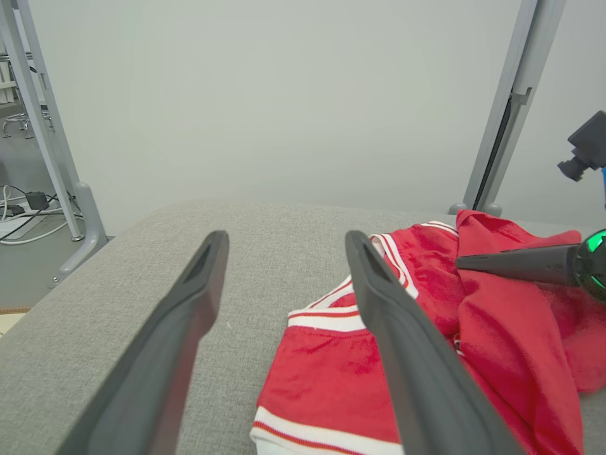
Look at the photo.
(1) Give me the depth of the surface at (283, 55). In centimetres, please. Number only.
Solution: 62.1
(2) Which is closest to the camera between the surface at (153, 370) and the surface at (109, 170)?
Solution: surface at (153, 370)
(3) Looking at this photo, what's the depth of the garment near (335, 373)? In centimetres, please. Number only.
Solution: 20.6
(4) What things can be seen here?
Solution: A red garment with white trim, a grey fabric-like surface, gripper fingers, part of another robot arm, a pale panel, metal posts and some cables.
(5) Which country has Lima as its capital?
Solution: Peru
(6) So how far away from us is the surface at (334, 61) in this picture? In centimetres, please. Number only.
Solution: 61.7
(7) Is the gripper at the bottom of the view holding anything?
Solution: No, its two fingers are open with nothing gripped between them.
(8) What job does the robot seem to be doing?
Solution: Handling or folding clothing.
